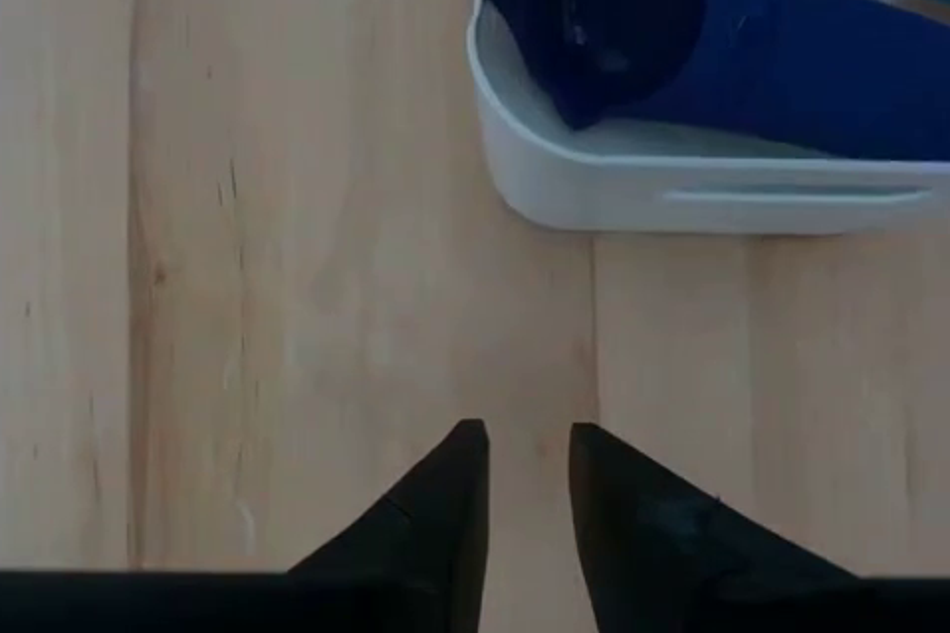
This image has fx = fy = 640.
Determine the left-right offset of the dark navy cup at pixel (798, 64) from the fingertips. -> right: 67mm
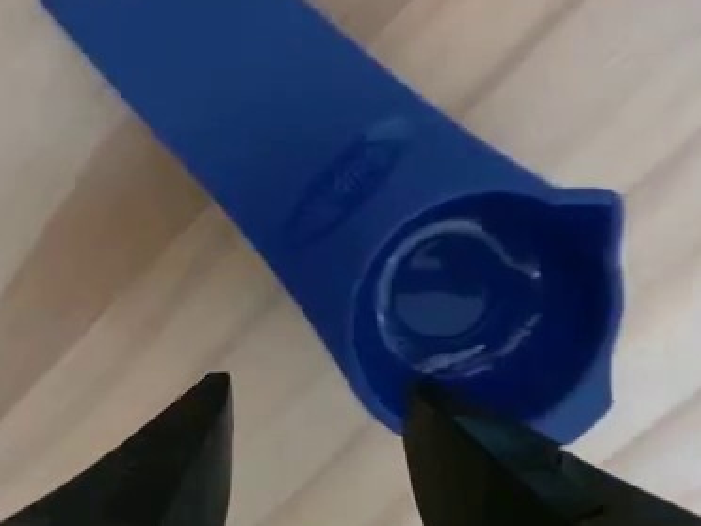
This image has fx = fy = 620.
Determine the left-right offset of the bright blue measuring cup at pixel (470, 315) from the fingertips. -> right: 28mm
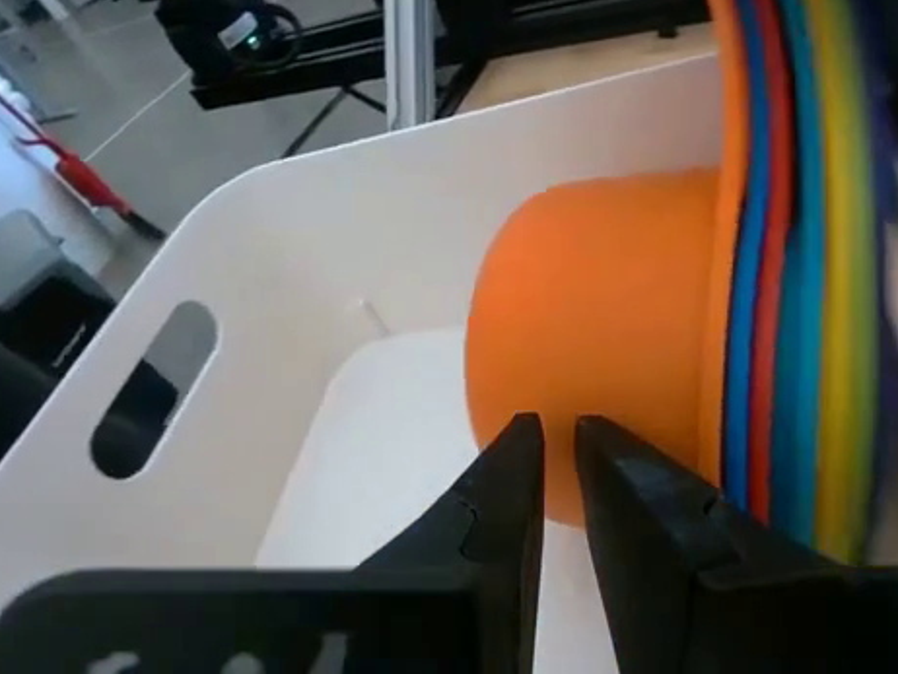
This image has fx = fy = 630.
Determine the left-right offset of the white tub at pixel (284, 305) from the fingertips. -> left: 89mm
